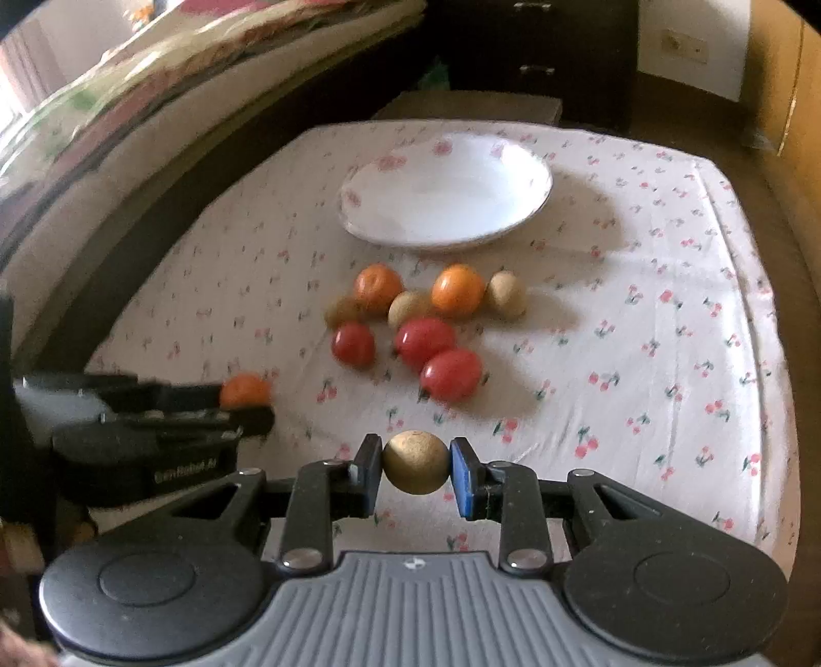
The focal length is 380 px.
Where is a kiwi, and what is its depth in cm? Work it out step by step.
Location: (415, 462)
Endpoints: (416, 430), (416, 495)
Size in the image = 495 - 430 = 65 px
Physical size: about 2.3 cm
Depth = focal length * physical size / size in the image = 380 * 2.3 / 65 = 13.4 cm
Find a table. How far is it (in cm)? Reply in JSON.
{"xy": [641, 318], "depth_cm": 22.8}
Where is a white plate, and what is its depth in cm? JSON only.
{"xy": [533, 200], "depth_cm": 27.6}
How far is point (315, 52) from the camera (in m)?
0.48
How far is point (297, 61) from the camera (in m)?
0.46
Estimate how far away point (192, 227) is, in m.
0.39
